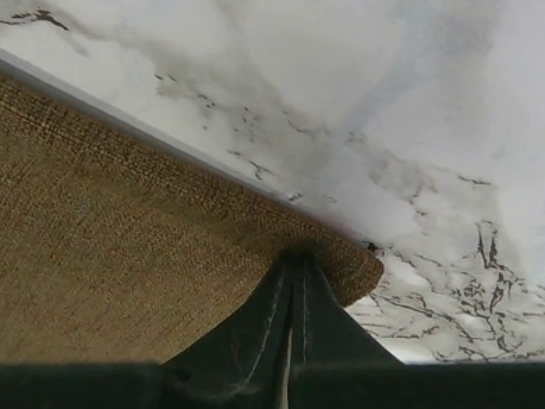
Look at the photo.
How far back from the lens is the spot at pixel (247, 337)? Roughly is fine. Depth: 0.09 metres.
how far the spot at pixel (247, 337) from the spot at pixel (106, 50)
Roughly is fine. Just about 0.06 metres.
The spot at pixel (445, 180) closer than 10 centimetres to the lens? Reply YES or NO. NO
